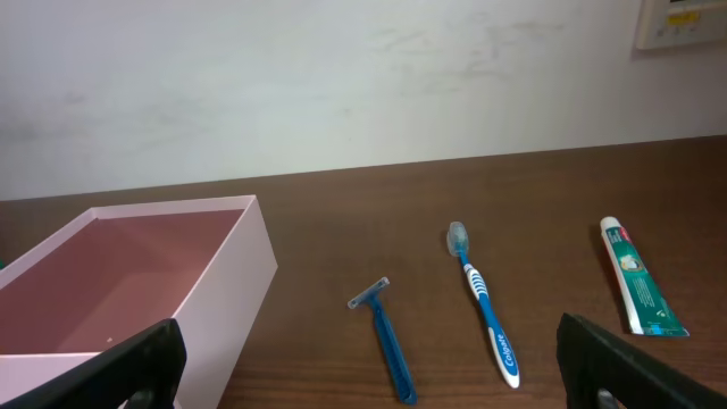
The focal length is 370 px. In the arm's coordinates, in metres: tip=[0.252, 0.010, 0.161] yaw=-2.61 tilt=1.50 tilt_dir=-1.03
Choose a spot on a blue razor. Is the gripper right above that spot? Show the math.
Blue razor: pixel (367, 297)
Spot straight below the gripper: below the picture
Offset right in the picture ≈ -0.016 m
Offset up in the picture ≈ 0.196 m
Picture right, in the arm's axes = (cos(yaw), sin(yaw)) = (cos(-2.61), sin(-2.61)) = (-0.862, -0.507)
Picture up, in the arm's axes = (-sin(yaw), cos(yaw)) = (0.507, -0.862)
Move = offset right · picture right + offset up · picture up = -0.016 · (-0.862, -0.507) + 0.196 · (0.507, -0.862) = (0.113, -0.161) m
New position = tip + move = (0.252, 0.010) + (0.113, -0.161) = (0.365, -0.151) m
Distance to move = √(0.113² + (-0.161)²) = 0.197 m
Lined up (within 0.02 m)? 0.197 ≥ 0.02, so no
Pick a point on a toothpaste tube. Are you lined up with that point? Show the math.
Toothpaste tube: pixel (652, 318)
Spot straight below the gripper: below the picture
Offset right in the picture ≈ 0.202 m
Offset up in the picture ≈ 0.136 m
Picture right, in the arm's axes = (cos(yaw), sin(yaw)) = (cos(-2.61), sin(-2.61)) = (-0.862, -0.507)
Picture up, in the arm's axes = (-sin(yaw), cos(yaw)) = (0.507, -0.862)
Move = offset right · picture right + offset up · picture up = 0.202 · (-0.862, -0.507) + 0.136 · (0.507, -0.862) = (-0.105, -0.220) m
New position = tip + move = (0.252, 0.010) + (-0.105, -0.220) = (0.147, -0.210) m
Distance to move = √((-0.105)² + (-0.220)²) = 0.244 m
Lined up (within 0.02 m)? 0.244 ≥ 0.02, so no
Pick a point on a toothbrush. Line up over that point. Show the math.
Toothbrush: pixel (458, 240)
Spot straight below the gripper: below the picture
Offset right in the picture ≈ 0.082 m
Offset up in the picture ≈ 0.254 m
Picture right, in the arm's axes = (cos(yaw), sin(yaw)) = (cos(-2.61), sin(-2.61)) = (-0.862, -0.507)
Picture up, in the arm's axes = (-sin(yaw), cos(yaw)) = (0.507, -0.862)
Move = offset right · picture right + offset up · picture up = 0.082 · (-0.862, -0.507) + 0.254 · (0.507, -0.862) = (0.058, -0.261) m
New position = tip + move = (0.252, 0.010) + (0.058, -0.261) = (0.310, -0.251) m
Distance to move = √(0.058² + (-0.261)²) = 0.267 m
Lined up before moving (within 0.02 m)? 0.267 ≥ 0.02, so no
